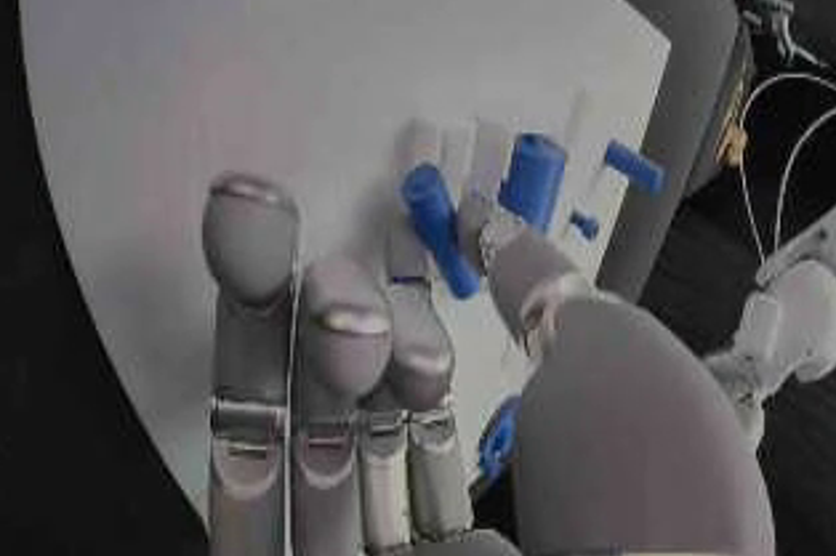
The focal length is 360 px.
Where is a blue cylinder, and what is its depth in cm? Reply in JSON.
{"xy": [533, 176], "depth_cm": 14.4}
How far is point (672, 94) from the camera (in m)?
0.32
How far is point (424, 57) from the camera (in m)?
0.11
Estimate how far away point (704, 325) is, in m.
1.54
